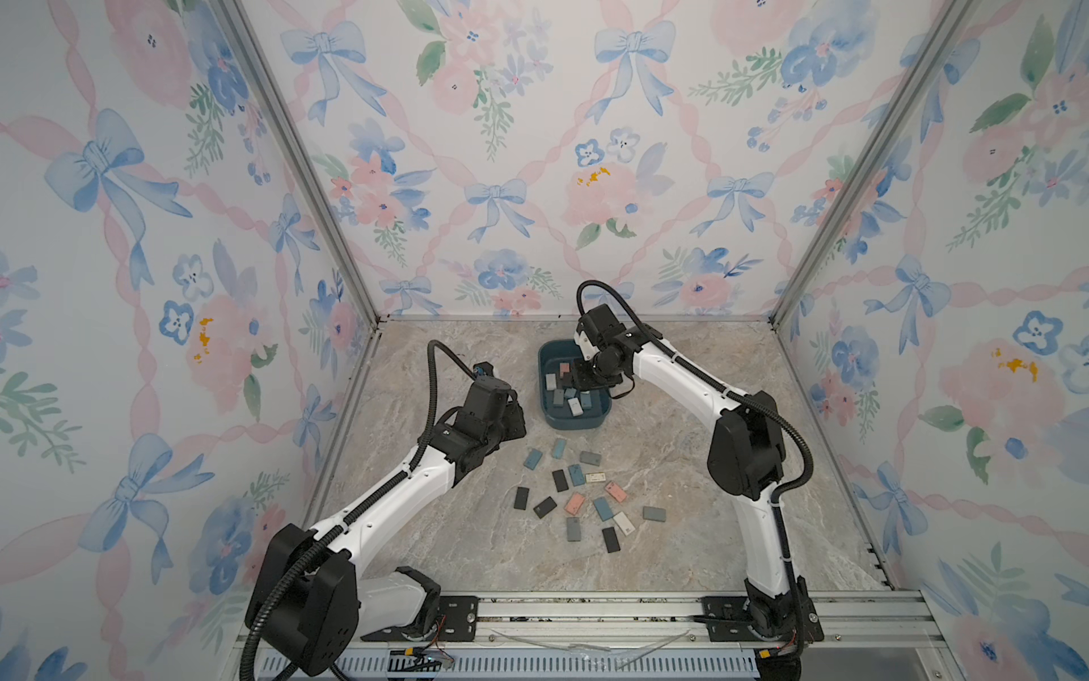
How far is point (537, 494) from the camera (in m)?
0.904
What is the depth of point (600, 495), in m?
0.903
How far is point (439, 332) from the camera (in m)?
1.193
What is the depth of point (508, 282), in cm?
117.5
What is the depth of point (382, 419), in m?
1.017
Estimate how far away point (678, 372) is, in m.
0.633
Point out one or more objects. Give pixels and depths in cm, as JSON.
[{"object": "blue eraser", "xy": [577, 476], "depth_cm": 92.2}, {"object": "black eraser tilted", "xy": [548, 505], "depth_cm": 88.5}, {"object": "blue eraser", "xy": [531, 459], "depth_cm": 94.9}, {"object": "black eraser bottom", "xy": [611, 541], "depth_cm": 84.2}, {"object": "pink eraser", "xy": [575, 501], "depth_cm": 88.7}, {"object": "black eraser", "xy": [559, 478], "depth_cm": 92.2}]
